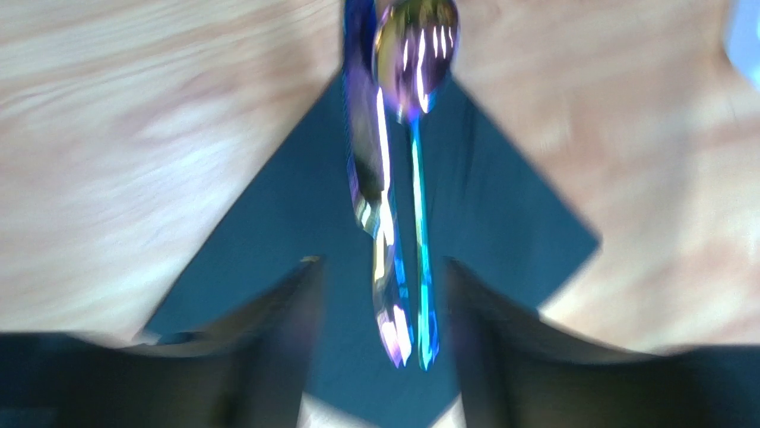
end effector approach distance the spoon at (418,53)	7.3 cm
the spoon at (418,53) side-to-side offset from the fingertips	1.4 cm to the right
